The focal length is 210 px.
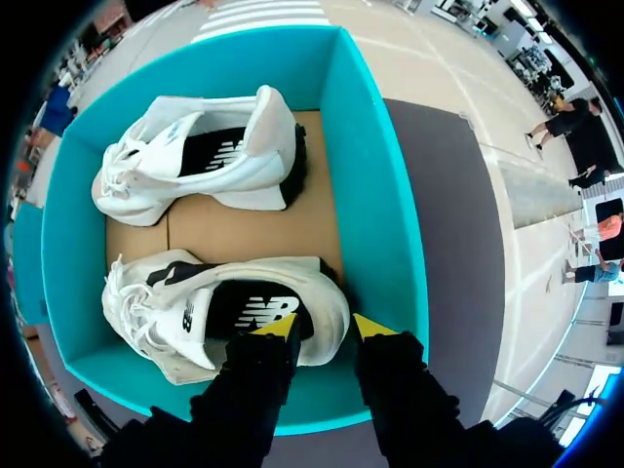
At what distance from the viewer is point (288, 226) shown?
22.0 cm

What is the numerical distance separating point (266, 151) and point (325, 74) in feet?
0.44

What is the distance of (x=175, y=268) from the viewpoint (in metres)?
0.14

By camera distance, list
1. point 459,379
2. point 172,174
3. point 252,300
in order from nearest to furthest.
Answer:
point 172,174 < point 252,300 < point 459,379

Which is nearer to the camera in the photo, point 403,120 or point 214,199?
point 214,199

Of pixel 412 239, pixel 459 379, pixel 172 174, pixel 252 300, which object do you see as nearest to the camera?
pixel 412 239

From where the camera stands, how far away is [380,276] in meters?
0.13

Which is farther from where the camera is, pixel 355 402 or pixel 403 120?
pixel 403 120

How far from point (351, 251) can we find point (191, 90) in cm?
24.8

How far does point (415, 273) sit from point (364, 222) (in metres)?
0.07

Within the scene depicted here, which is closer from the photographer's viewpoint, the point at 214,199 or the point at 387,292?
the point at 387,292

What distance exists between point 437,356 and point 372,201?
10.37 inches

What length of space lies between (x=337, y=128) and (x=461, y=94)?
1.432ft

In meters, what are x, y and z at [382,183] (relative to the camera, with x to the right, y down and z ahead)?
(0.033, -0.033, 0.113)

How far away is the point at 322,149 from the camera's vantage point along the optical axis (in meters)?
0.23

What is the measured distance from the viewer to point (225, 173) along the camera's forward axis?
0.417 ft

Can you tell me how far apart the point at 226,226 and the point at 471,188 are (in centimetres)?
36.9

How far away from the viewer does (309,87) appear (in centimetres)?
18.9

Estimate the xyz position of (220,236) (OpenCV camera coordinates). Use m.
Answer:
(-0.117, -0.004, 0.208)

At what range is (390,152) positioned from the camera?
9.8cm

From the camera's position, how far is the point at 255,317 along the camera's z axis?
163 millimetres

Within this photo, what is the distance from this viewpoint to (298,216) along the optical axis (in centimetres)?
22.3

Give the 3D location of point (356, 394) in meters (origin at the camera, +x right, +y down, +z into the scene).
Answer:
(0.021, 0.105, 0.110)
